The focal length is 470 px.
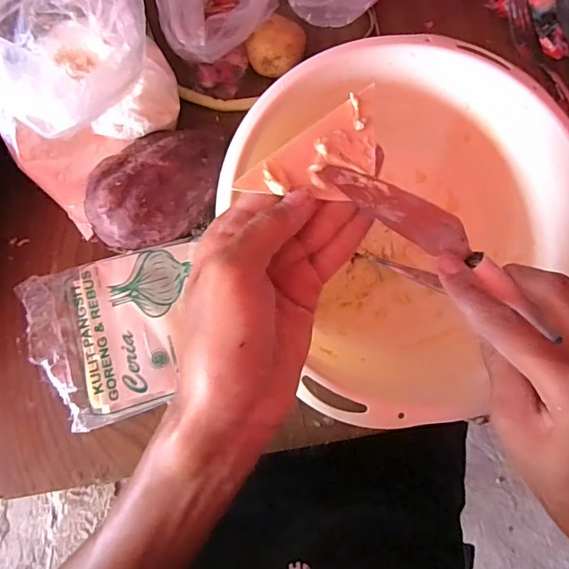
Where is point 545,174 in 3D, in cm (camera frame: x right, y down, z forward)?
(18.3, -7.9, 32.8)

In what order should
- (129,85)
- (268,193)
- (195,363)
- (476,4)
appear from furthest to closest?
(476,4)
(129,85)
(268,193)
(195,363)

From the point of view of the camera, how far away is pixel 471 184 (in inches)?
15.20

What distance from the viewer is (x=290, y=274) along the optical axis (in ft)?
0.798

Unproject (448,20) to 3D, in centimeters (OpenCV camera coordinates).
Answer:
(15.1, -24.5, 41.0)

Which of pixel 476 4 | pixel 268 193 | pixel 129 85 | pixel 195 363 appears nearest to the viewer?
pixel 195 363

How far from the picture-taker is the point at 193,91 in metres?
0.393

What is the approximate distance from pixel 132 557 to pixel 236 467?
7.6cm

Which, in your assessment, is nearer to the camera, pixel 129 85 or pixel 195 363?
pixel 195 363

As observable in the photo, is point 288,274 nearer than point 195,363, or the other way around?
point 195,363

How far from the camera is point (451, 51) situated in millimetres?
312

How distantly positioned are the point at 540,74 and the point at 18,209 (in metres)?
0.471

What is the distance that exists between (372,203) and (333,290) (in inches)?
5.58

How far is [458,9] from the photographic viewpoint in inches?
16.17

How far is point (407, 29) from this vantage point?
16.40 inches

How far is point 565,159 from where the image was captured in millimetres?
312

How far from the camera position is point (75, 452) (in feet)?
1.218

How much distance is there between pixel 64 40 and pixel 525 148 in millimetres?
344

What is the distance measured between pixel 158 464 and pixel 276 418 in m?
0.057

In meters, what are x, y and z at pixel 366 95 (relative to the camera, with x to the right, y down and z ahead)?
(0.045, -0.105, 0.249)

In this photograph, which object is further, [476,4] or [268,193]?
[476,4]

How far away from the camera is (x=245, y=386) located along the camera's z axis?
0.210 meters

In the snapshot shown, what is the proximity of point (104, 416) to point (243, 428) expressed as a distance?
0.166 metres
